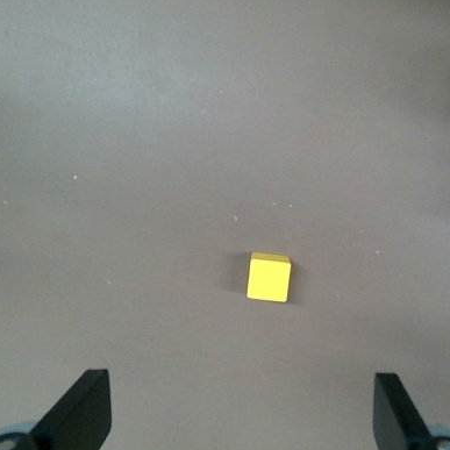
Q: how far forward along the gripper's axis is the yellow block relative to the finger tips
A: Projected onto the approach axis, the distance from the fingertips to the yellow block comes to 39.0 centimetres.
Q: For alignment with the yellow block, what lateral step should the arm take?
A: Relative to the jaws, the side-to-side position of the yellow block is 0.6 centimetres to the right.
